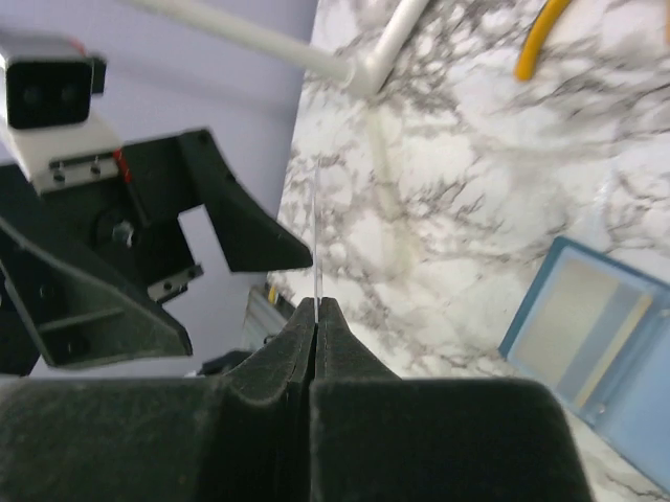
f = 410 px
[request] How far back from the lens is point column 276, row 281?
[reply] By my estimate, point column 276, row 281 is 703 mm from the camera.
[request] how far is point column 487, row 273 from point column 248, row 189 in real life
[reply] Point column 248, row 189 and point column 487, row 273 are 501 mm apart.
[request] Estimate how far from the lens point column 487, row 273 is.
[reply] Point column 487, row 273 lies at roughly 345 mm from the camera.
